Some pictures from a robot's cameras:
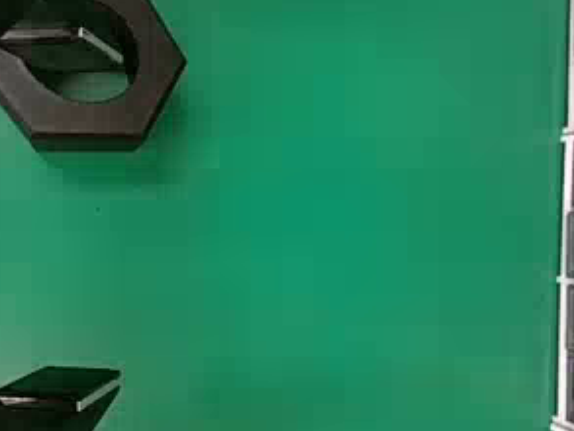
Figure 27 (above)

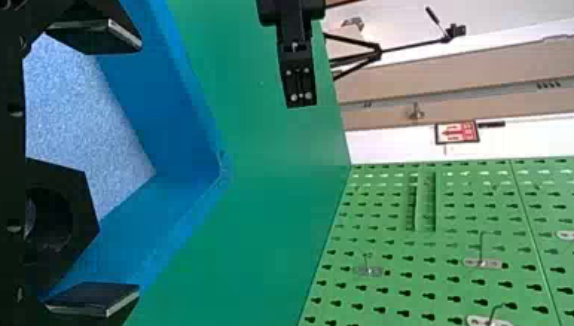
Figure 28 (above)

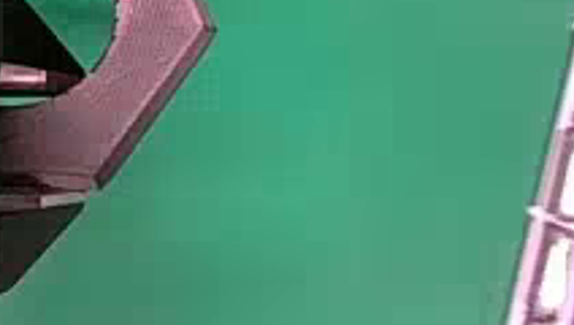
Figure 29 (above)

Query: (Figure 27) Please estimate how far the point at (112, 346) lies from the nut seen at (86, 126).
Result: 14 cm
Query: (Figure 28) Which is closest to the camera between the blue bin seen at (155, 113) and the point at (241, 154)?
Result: The blue bin seen at (155, 113)
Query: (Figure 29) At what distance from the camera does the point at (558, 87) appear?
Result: 47 cm
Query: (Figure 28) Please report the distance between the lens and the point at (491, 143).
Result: 124 cm
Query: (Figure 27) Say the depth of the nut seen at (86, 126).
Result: 22 cm
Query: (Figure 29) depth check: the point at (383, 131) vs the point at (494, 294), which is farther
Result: The point at (494, 294)
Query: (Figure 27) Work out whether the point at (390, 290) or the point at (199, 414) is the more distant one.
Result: The point at (390, 290)
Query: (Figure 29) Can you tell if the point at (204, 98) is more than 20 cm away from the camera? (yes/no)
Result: Yes
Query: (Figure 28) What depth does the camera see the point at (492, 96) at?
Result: 144 cm
